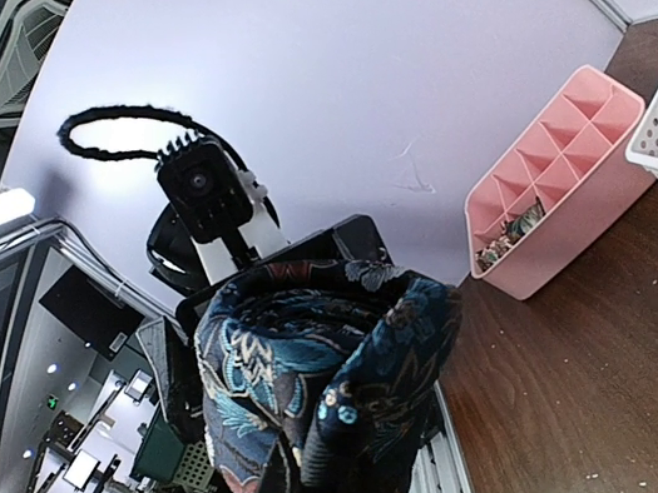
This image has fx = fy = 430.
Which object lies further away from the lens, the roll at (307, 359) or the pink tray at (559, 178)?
pink tray
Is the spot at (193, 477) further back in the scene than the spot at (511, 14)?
yes
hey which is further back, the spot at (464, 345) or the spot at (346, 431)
spot at (464, 345)
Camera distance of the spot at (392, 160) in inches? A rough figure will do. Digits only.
29
